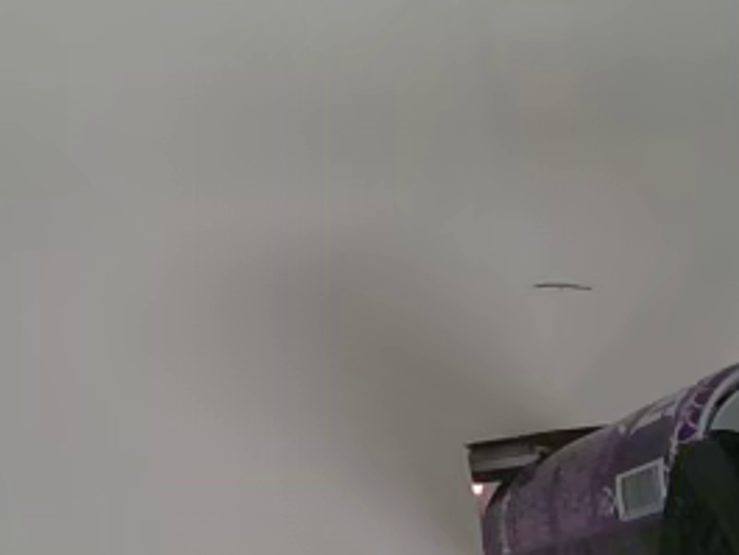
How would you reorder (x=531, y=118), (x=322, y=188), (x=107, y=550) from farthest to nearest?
(x=531, y=118)
(x=322, y=188)
(x=107, y=550)

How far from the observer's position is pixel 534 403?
1.336 ft

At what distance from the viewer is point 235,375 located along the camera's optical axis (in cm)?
38.5

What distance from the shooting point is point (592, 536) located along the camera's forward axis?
30.4 centimetres

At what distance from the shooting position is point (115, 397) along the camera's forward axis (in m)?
0.373

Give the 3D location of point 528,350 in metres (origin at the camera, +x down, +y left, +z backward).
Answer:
(0.028, -0.060, -0.413)

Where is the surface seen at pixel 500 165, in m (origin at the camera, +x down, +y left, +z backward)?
(-0.043, -0.051, -0.435)

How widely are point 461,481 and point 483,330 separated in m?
0.058

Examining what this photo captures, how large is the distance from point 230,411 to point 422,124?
5.43 inches

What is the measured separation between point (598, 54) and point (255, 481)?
228mm

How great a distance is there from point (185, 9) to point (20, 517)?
20.1 cm

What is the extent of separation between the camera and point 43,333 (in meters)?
0.375

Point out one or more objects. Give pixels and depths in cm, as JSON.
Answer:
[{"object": "can", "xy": [581, 520], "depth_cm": 31.1}]

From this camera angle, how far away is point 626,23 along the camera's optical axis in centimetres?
47.0

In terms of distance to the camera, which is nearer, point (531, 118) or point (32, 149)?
point (32, 149)

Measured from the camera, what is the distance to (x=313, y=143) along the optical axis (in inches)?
16.55

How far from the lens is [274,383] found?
388 mm

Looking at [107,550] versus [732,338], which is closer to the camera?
[107,550]
